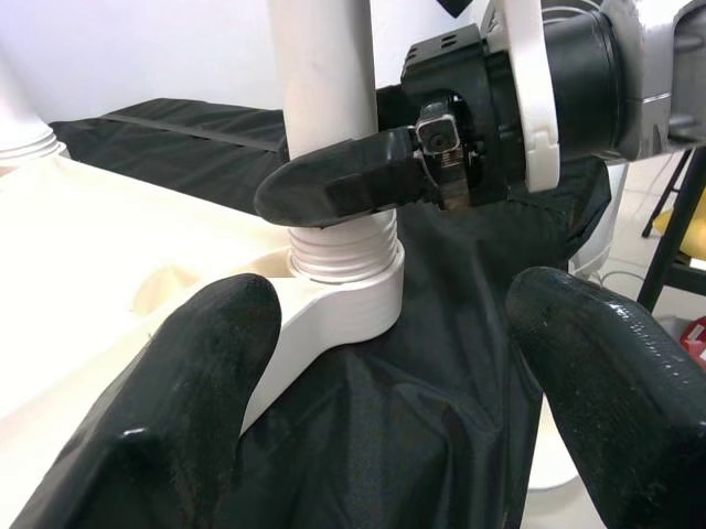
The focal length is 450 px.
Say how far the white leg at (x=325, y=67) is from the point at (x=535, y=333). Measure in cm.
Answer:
10.5 cm
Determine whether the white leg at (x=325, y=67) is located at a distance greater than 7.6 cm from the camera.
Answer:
yes
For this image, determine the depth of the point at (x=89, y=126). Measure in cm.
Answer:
44.5 cm
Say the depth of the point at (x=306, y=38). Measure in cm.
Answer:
14.0 cm
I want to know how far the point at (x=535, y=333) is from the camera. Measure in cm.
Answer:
8.8 cm
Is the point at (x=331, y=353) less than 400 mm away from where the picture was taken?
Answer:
yes
